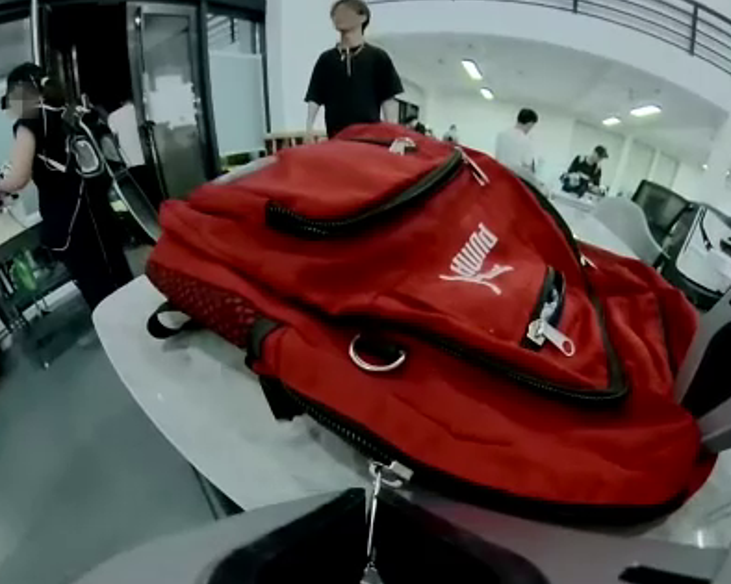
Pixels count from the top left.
- slider position in the image: 384,473
